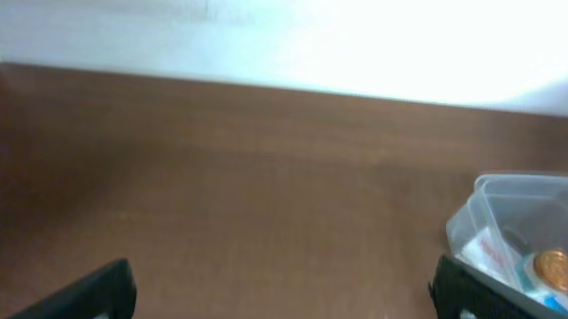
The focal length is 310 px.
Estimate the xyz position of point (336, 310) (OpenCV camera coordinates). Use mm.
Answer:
(60, 173, 349)

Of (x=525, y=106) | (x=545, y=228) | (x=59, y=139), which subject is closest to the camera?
(x=545, y=228)

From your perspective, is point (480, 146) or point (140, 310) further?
point (480, 146)

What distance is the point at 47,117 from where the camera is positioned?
0.504 metres

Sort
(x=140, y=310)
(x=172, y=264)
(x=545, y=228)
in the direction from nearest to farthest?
(x=140, y=310)
(x=172, y=264)
(x=545, y=228)

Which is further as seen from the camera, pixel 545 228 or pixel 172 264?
pixel 545 228

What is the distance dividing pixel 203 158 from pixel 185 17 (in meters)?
0.217

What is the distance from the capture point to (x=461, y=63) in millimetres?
487

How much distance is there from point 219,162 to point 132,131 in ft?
0.506

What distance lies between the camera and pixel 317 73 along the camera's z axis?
20.97 inches

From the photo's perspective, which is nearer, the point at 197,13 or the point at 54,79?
the point at 197,13

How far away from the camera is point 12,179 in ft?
1.425

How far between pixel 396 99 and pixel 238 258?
15.29 inches

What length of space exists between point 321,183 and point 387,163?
0.110 m

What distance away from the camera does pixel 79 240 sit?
387mm

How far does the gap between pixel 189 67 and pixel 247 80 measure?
104 millimetres

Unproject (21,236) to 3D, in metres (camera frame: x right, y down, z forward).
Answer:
(-0.331, 0.097, 0.387)

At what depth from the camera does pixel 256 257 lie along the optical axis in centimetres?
38.2

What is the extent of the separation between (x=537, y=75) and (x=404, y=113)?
20.9cm

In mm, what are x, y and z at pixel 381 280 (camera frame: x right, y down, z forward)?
(118, 147, 370)

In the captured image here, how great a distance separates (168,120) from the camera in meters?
0.509

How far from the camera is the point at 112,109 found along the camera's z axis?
519 millimetres

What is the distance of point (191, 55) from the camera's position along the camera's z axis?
53.0 cm
